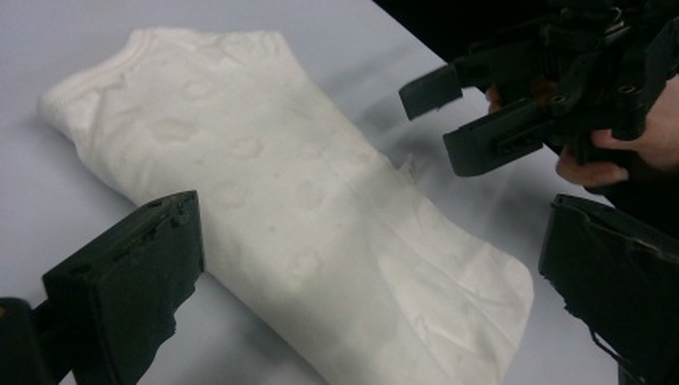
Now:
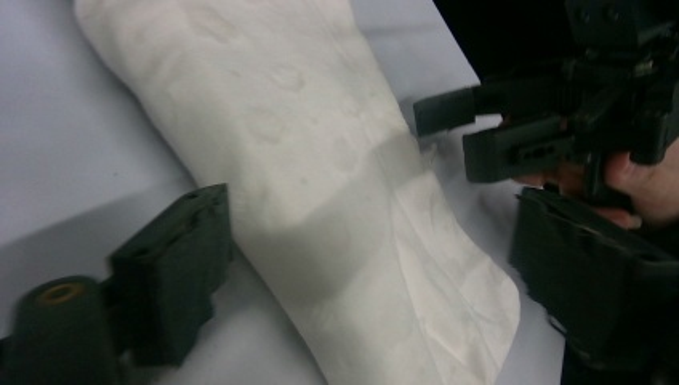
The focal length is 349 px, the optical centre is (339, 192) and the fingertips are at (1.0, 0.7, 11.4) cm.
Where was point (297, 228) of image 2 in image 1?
[269, 269]
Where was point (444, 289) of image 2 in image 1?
[439, 285]
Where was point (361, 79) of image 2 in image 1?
[319, 123]
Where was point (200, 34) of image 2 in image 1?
[166, 142]
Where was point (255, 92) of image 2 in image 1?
[218, 170]
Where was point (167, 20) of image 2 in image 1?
[139, 141]
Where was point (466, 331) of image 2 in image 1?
[468, 319]
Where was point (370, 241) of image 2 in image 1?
[343, 262]
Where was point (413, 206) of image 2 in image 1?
[396, 217]
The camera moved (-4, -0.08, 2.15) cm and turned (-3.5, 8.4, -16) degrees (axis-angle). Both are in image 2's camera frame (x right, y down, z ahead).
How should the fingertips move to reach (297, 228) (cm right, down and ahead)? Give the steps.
In image 1: (269, 269)
Lens distortion: small
Without the rotation = (269, 269) rotated by (3.5, -8.4, 16) degrees = (199, 220)
Disparity in x = 199 - 297 = -98 px
Pixels from centre = 199 - 339 = -140 px
Depth = (focal length · move right - pixels from centre · move ahead) / disparity = (349 · (-4) - (-140) · 2.15) / (-98) = (-1396 - (-301)) / (-98) = -1095 / (-98) = 11.2 cm
Right of the camera = (x - centre x) · depth / focal length = (297 - 339) · 11.2 / 349 = -1.3 cm
Down from the camera = (y - centre y) · depth / focal length = (228 - 192) · 11.2 / 349 = 1.2 cm
Offset = (right, down, depth) - fingertips = (-1.3, 1.2, 11.2) - (1.0, 0.7, 11.4) = (-2.3, 0.5, -0.2) cm
Is that point where the fingertips would close? maybe
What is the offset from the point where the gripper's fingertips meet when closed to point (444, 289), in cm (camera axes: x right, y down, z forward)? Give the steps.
In image 1: (439, 285)
Lens distortion: small
Without the rotation = (439, 285) rotated by (3.5, -8.4, 16) degrees = (360, 277)
Disparity in x = 360 - 444 = -84 px
Pixels from centre = 360 - 339 = 21 px
Depth = (focal length · move right - pixels from centre · move ahead) / disparity = (349 · (-4) - 21 · 2.15) / (-84) = (-1396 - 45.15) / (-84) = -1441.15 / (-84) = 17.2 cm
Right of the camera = (x - centre x) · depth / focal length = (444 - 339) · 17.2 / 349 = 5.2 cm
Down from the camera = (y - centre y) · depth / focal length = (289 - 192) · 17.2 / 349 = 4.8 cm
Offset = (right, down, depth) - fingertips = (5.2, 4.8, 17.2) - (1.0, 0.7, 11.4) = (4.2, 4.1, 5.8) cm
Is that point where the fingertips would close? no
